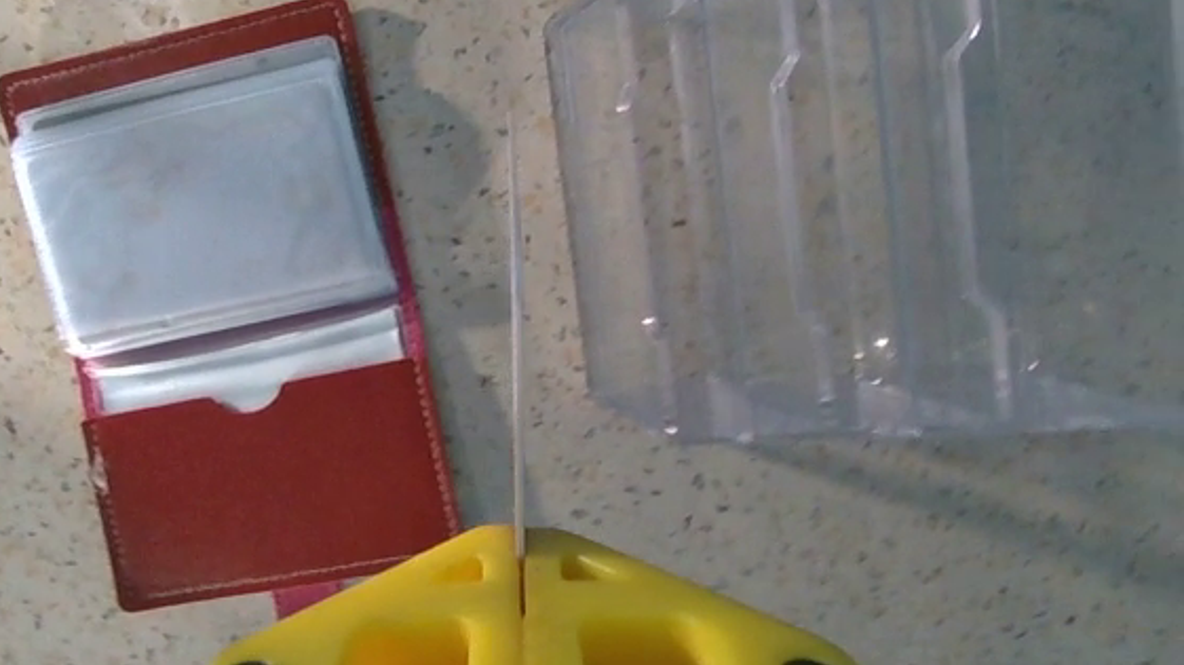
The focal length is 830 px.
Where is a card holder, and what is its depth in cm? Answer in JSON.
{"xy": [205, 191], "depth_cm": 22.0}
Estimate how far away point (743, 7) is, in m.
0.214
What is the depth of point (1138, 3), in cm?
20.4
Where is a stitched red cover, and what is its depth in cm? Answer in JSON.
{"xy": [323, 486], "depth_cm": 23.1}
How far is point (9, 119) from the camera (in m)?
0.232
